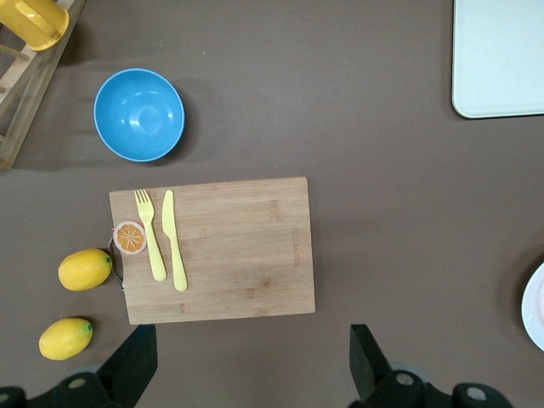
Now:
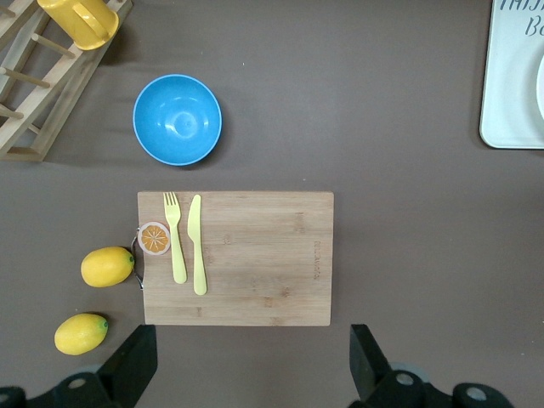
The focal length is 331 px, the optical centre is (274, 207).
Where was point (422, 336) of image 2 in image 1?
[411, 316]
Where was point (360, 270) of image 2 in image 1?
[342, 254]
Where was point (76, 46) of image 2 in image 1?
[29, 47]
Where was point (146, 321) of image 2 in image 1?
[131, 321]
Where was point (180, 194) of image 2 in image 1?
[152, 190]
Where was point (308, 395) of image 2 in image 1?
[299, 384]
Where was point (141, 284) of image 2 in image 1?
[122, 284]
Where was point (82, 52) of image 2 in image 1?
[36, 53]
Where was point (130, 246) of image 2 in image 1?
[107, 248]
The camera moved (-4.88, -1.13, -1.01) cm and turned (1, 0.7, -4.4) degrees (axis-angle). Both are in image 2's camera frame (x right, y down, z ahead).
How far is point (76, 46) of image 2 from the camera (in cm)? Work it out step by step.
Match in image 1: (29, 47)
Lens distortion: small
Corrected for the turn = (29, 47) rotated by (-1, -0.7, 4.4) degrees = (38, 34)
Disparity in x = 38 - 76 = -38 px
Pixels from centre = 38 - 274 = -236 px
Depth = (focal length × move right - pixels from centre × move ahead) / disparity = (331 × (-4.88) - (-236) × (-1.01)) / (-38) = (-1615.28 - 238.36) / (-38) = -1853.64 / (-38) = 48.8 cm
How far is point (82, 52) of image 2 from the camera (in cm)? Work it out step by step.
Match in image 1: (36, 53)
Lens distortion: small
Corrected for the turn = (36, 53) rotated by (-1, -0.7, 4.4) degrees = (44, 41)
Disparity in x = 44 - 82 = -38 px
Pixels from centre = 44 - 274 = -230 px
Depth = (focal length × move right - pixels from centre × move ahead) / disparity = (331 × (-4.88) - (-230) × (-1.01)) / (-38) = (-1615.28 - 232.3) / (-38) = -1847.58 / (-38) = 48.6 cm
